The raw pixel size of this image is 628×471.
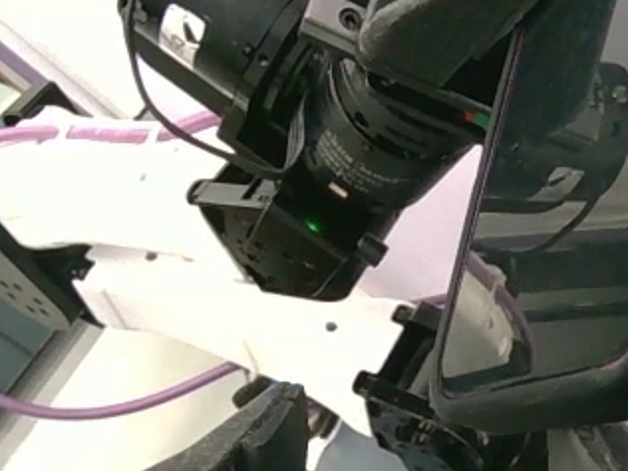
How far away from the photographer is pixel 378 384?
444 millimetres

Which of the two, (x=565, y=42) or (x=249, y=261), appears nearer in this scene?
(x=565, y=42)

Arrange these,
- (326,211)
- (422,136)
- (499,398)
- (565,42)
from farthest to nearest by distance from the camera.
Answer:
(326,211), (422,136), (565,42), (499,398)

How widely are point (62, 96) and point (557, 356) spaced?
18.30 inches

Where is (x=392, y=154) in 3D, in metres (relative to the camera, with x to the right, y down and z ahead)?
(0.025, -0.025, 0.273)

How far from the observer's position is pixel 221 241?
0.40 m

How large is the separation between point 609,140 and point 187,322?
416mm

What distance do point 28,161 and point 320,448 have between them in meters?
0.49

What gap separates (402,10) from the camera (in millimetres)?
178

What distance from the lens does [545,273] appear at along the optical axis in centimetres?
11.5

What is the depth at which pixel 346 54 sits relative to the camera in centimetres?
20.4

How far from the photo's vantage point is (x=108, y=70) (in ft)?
2.48

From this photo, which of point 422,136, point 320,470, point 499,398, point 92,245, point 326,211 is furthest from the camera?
point 320,470

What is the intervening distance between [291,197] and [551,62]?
0.19 m

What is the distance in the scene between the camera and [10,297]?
1.875 ft

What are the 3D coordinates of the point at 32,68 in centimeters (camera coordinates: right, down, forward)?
(-22.5, -13.5, 76.8)

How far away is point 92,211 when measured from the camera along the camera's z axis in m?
0.45

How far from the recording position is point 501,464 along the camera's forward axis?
0.45 metres

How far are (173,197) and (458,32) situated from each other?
246 millimetres

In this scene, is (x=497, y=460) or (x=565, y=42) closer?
(x=565, y=42)

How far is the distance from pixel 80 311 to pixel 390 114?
1.134 feet

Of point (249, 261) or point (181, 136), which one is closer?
point (249, 261)

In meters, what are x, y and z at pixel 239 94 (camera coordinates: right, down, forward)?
(-0.023, -0.047, 0.304)
